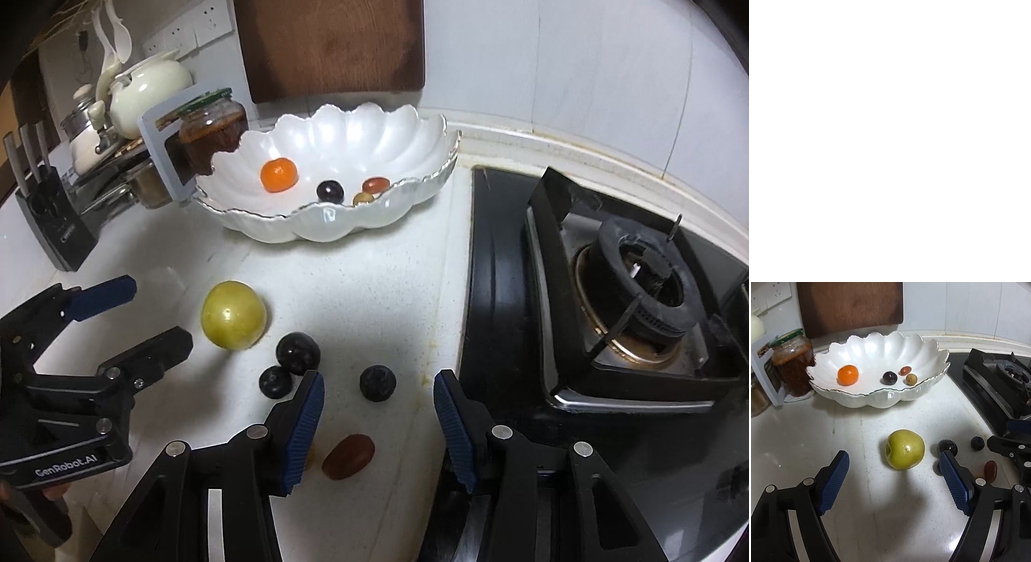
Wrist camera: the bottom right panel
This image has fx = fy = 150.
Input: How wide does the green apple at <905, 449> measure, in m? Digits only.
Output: 0.046
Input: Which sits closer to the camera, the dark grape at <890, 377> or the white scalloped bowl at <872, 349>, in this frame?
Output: dark grape
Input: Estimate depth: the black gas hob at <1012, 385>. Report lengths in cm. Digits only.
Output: 23.5
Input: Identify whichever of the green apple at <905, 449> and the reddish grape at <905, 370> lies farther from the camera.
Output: reddish grape
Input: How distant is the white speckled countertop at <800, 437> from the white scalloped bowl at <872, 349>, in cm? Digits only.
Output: 28.9
